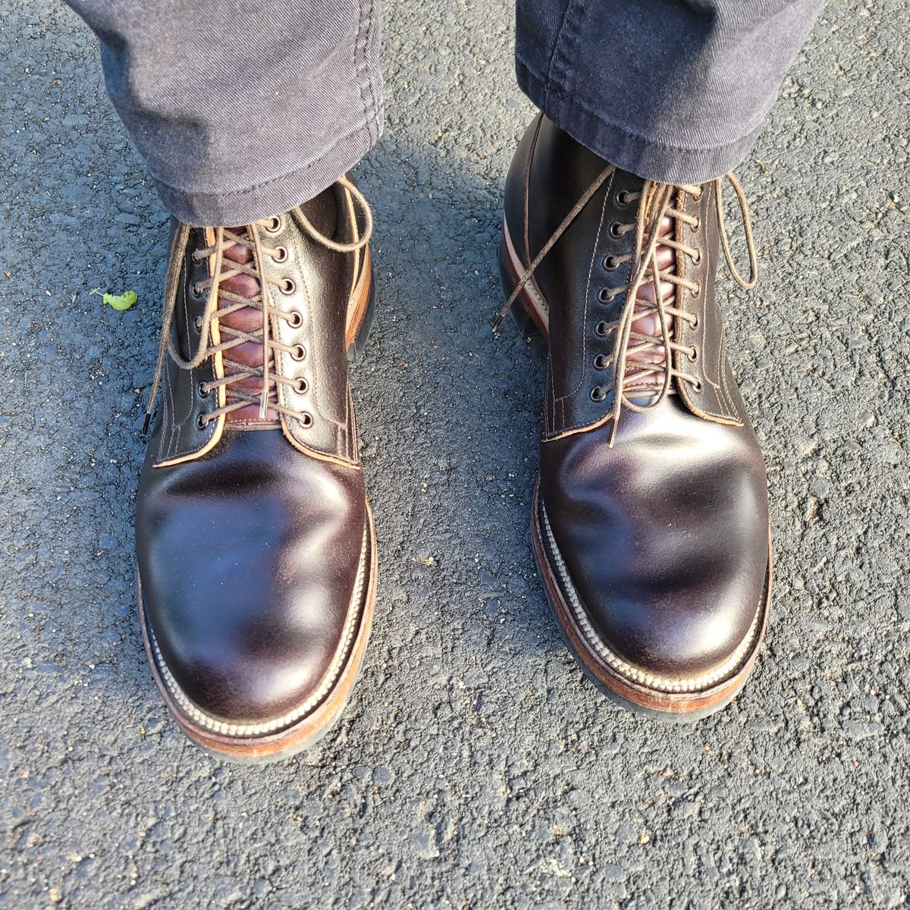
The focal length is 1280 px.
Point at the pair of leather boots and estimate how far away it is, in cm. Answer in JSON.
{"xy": [596, 484], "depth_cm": 56.3}
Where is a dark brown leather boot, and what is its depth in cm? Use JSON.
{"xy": [638, 427], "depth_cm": 56.4}
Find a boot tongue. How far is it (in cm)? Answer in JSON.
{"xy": [242, 324], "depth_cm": 55.6}
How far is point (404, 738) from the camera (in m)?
0.568
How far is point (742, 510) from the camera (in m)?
0.567
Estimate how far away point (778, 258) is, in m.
0.713
